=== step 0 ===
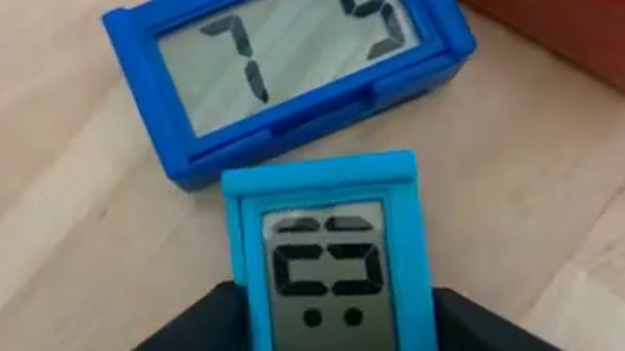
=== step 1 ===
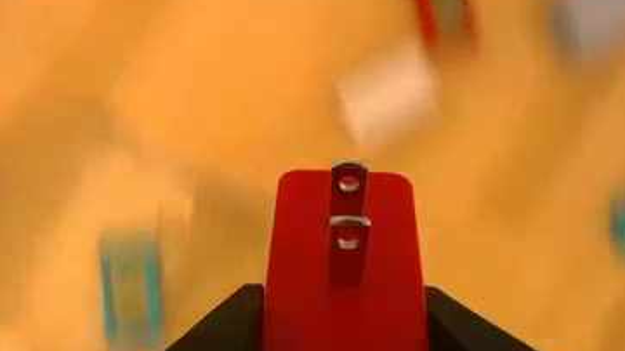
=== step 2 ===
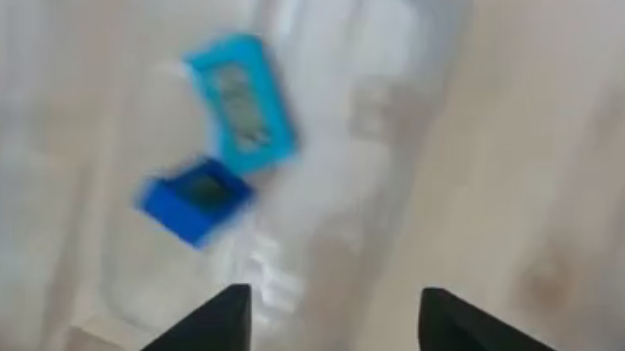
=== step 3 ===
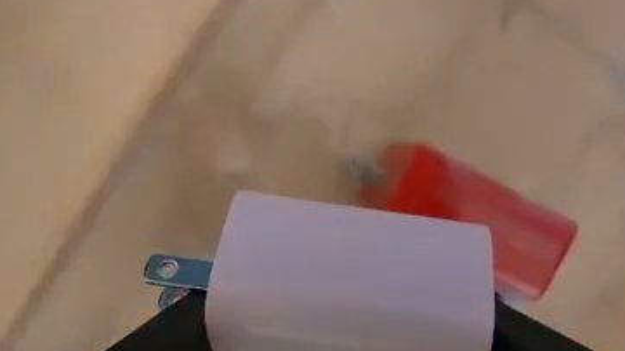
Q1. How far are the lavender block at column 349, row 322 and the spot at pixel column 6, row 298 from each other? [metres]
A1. Approx. 0.175 meters.

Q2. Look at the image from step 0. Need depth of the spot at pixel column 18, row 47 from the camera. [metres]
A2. Approx. 0.112 meters.

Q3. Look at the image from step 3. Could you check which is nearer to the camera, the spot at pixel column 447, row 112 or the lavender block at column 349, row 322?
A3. The lavender block at column 349, row 322.

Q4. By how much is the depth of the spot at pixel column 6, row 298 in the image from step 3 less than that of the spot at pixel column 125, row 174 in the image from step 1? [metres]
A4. 0.151 meters.

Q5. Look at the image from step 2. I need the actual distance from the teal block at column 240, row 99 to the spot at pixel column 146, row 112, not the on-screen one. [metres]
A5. Approx. 0.062 meters.

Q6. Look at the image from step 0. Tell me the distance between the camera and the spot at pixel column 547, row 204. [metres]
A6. Approx. 0.110 meters.

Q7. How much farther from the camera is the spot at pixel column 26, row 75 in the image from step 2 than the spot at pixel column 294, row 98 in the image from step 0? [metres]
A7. 0.218 meters.

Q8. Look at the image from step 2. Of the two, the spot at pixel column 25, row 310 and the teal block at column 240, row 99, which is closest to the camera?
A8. The teal block at column 240, row 99.

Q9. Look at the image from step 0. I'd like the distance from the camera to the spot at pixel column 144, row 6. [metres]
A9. Approx. 0.103 meters.

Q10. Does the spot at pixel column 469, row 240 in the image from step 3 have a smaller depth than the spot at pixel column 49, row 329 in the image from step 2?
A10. Yes.

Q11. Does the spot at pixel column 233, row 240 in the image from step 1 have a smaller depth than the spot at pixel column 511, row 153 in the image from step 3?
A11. No.

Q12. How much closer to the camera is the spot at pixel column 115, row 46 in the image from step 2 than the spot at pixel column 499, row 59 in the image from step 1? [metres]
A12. 0.097 meters.

